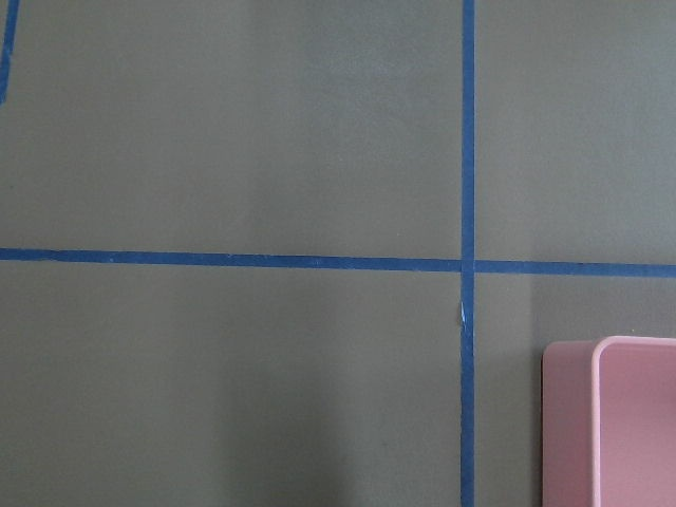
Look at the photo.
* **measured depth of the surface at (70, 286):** 40.3 centimeters.
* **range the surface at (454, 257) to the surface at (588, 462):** 17.0 centimeters.
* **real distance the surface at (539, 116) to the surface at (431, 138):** 9.1 centimeters.
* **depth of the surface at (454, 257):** 39.4 centimeters.
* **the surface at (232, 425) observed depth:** 38.5 centimeters.
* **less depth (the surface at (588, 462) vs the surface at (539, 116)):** The surface at (588, 462).
